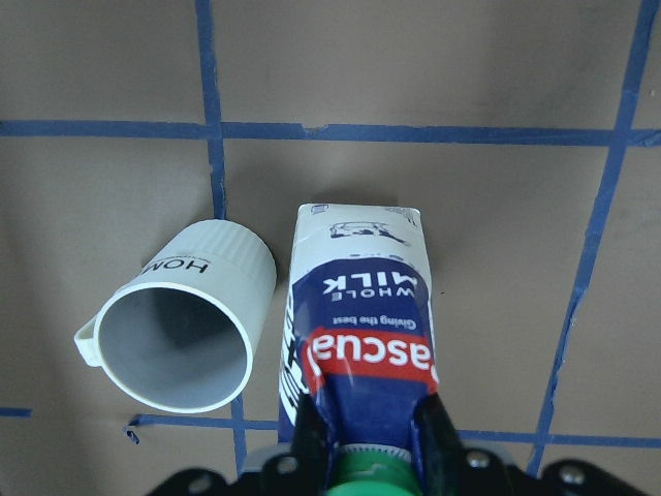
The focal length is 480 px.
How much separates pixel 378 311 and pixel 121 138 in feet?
0.695

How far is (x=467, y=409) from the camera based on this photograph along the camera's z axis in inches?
14.57

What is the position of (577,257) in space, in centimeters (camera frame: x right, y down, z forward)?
(16.0, 0.6, 31.4)

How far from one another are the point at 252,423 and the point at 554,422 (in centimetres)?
23.7

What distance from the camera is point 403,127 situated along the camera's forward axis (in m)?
0.286

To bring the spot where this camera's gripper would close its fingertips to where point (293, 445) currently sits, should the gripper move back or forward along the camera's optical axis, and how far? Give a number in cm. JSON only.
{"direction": "back", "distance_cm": 3.6}

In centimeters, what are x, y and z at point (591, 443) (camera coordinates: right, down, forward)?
(20.4, 15.5, 37.8)

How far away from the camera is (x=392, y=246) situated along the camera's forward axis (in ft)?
0.723

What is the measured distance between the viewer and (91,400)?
0.388m

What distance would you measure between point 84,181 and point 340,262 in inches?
7.93

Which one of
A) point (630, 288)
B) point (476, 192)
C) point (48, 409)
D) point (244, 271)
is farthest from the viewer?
point (48, 409)

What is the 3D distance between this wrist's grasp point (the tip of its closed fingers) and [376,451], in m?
0.018

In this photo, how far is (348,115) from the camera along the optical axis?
0.285m

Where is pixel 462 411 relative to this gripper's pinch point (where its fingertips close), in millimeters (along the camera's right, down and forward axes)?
(88, 69, 211)

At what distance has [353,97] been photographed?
28.0 centimetres

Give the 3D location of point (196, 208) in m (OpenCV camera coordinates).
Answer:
(-0.089, -0.026, 0.314)

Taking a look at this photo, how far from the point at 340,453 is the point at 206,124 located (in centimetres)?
21.7

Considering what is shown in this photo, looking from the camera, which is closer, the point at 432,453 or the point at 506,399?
the point at 432,453

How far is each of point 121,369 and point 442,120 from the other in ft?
0.751

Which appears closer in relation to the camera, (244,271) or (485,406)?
(244,271)

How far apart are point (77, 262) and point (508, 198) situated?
293 millimetres

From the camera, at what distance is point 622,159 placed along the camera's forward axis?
0.286m

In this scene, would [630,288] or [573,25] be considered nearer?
[573,25]

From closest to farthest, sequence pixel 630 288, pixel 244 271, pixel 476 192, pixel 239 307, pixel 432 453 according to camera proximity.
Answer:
pixel 432 453 < pixel 239 307 < pixel 244 271 < pixel 476 192 < pixel 630 288

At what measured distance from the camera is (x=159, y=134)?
296mm

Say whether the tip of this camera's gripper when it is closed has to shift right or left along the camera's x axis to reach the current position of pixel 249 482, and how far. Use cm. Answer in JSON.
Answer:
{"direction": "left", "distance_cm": 3.1}

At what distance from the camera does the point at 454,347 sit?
347 mm
